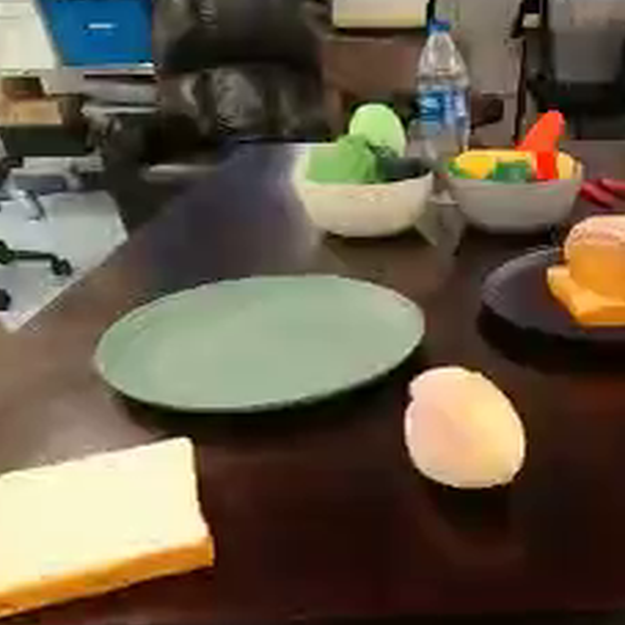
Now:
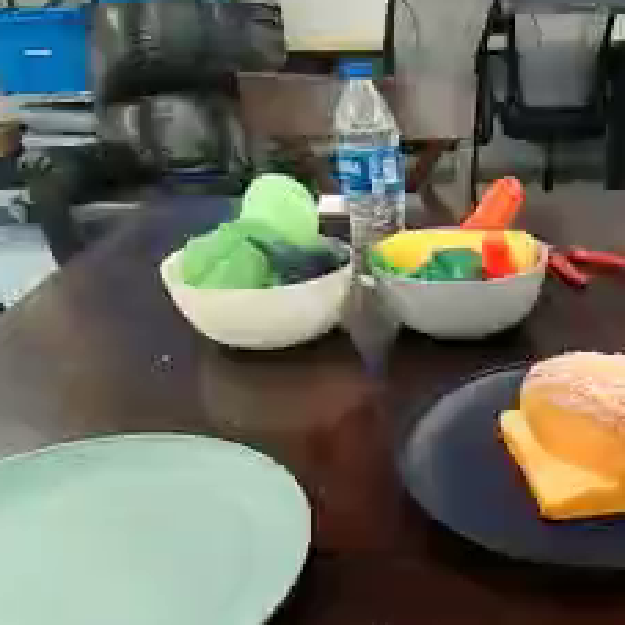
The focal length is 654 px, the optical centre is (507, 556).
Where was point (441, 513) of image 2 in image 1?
[511, 316]
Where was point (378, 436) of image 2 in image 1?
[451, 295]
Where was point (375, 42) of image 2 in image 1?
[418, 19]
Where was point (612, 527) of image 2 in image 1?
[623, 329]
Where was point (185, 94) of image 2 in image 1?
[241, 67]
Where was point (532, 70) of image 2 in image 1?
[565, 47]
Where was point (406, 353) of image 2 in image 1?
[468, 248]
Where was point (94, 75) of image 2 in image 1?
[156, 47]
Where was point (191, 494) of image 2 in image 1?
[335, 307]
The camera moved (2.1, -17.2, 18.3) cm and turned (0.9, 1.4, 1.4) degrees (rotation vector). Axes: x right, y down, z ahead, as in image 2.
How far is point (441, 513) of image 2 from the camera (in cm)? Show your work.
Match in image 1: (511, 316)
Lens distortion: small
With the camera's turn undone = (511, 316) rotated by (-0.9, -1.4, -1.4) degrees = (489, 328)
Parallax in y = 328 - 513 = -185 px
Pixels from centre = 328 - 556 = -228 px
Depth = (focal length × move down - pixels from centre × move ahead) / parallax = (654 × (-17.2) - (-228) × 18.3) / (-185) = (-11248.8 - (-4172.4)) / (-185) = -7076.4 / (-185) = 38.3 cm
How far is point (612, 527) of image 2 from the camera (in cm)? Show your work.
Match in image 1: (623, 329)
Lens distortion: small
With the camera's turn undone = (623, 329) rotated by (-0.9, -1.4, -1.4) degrees = (601, 339)
Parallax in y = 339 - 527 = -188 px
Pixels from centre = 339 - 556 = -217 px
Depth = (focal length × move down - pixels from centre × move ahead) / parallax = (654 × (-17.2) - (-217) × 18.3) / (-188) = (-11248.8 - (-3971.1)) / (-188) = -7277.7 / (-188) = 38.7 cm
